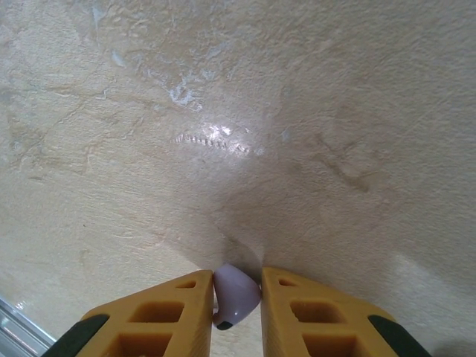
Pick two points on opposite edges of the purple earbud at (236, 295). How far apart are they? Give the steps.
Physical size ~ 1.7 cm
Opposite edges: (236, 324), (237, 269)
Apparent size = sqrt((237 - 236)**2 + (324 - 269)**2) = 55 px
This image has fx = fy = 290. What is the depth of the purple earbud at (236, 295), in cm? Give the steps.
Depth = focal length * physical size / apparent size = 290 * 1.7 / 55 = 9.0 cm
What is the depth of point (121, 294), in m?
0.124
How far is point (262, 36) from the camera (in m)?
0.062
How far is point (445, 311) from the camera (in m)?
0.072
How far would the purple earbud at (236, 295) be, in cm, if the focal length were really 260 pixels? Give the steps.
Depth = focal length * physical size / apparent size = 260 * 1.7 / 55 = 8.0 cm
